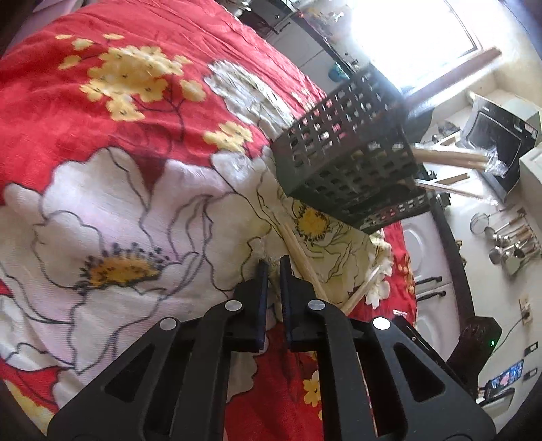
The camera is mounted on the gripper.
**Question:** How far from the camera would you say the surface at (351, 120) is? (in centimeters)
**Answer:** approx. 12.7 centimeters

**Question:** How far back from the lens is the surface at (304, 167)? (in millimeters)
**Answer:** approx. 151 millimeters

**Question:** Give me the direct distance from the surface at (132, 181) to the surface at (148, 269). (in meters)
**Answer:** approx. 0.038 meters

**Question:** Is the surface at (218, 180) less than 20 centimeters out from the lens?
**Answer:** yes

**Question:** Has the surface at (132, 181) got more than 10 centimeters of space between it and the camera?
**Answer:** no

